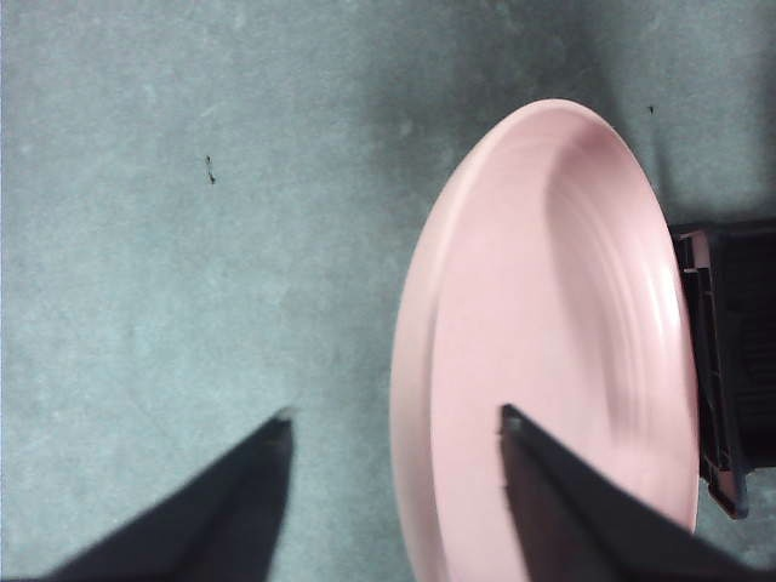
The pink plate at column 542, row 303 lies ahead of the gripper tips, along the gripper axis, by 10cm.
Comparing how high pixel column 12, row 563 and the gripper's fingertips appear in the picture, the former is lower.
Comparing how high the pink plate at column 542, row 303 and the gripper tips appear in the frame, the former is higher.
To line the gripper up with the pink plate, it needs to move 6cm right.
